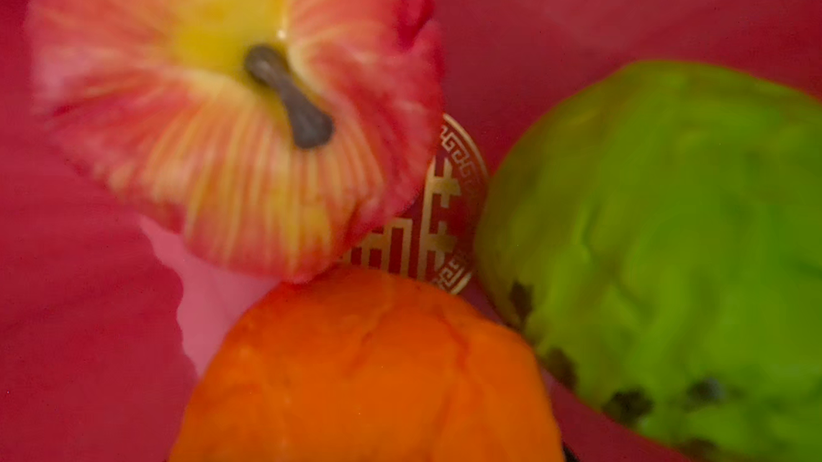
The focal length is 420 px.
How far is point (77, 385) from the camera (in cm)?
10.3
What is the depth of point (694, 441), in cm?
6.2
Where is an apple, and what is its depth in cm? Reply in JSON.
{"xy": [230, 46], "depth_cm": 5.2}
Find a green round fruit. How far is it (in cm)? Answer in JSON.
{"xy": [702, 264], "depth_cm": 5.7}
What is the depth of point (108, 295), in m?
0.111
